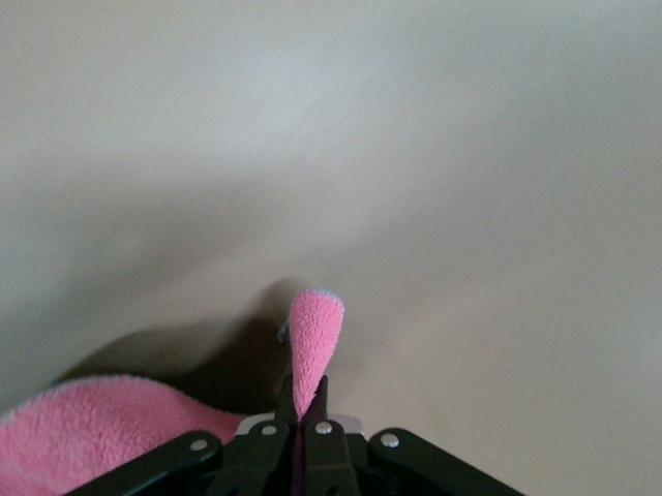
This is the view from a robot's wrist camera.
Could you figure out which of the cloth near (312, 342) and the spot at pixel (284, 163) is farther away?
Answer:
the spot at pixel (284, 163)
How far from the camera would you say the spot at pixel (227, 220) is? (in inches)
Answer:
7.2 inches
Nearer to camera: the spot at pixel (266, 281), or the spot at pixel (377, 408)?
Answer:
the spot at pixel (266, 281)
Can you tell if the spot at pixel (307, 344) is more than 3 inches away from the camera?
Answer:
yes
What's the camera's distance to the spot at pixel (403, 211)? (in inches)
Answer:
8.2 inches
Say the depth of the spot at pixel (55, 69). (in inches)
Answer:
6.1 inches
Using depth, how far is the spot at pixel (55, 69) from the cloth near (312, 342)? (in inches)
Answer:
5.7 inches
